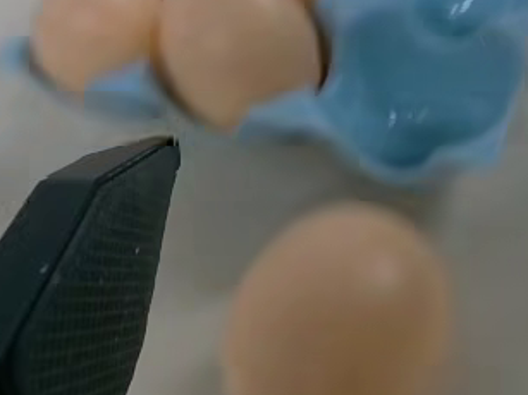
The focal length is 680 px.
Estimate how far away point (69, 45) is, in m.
0.183
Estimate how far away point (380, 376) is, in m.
0.115
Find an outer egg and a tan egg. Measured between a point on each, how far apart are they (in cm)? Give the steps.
Outer egg: pixel (97, 16), depth ≈ 18.3 cm
Tan egg: pixel (239, 33), depth ≈ 17.4 cm
Offset across the image ≈ 4.1 cm
Depth offset = 18.3 - 17.4 = 0.9 cm
Straight-line distance = √(offset across the image² + depth offset²) = √(4.1² + 0.9²) = 4.2 cm
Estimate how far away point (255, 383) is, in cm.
11.6
